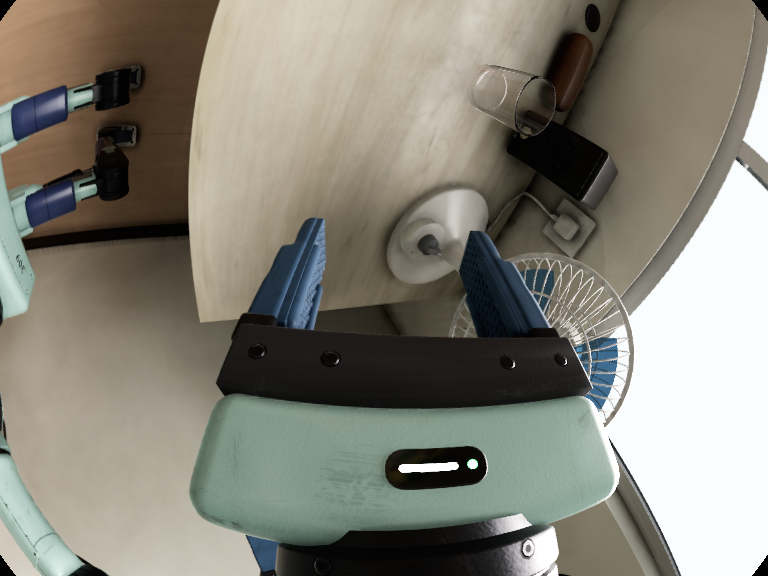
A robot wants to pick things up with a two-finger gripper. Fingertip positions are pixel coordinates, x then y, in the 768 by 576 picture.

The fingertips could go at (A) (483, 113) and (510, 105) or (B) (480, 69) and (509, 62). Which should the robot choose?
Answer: A

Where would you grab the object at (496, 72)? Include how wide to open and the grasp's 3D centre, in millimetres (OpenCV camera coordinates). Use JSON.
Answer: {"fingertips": [[493, 123], [521, 63]], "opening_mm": 88, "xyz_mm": [145, -228, 252]}

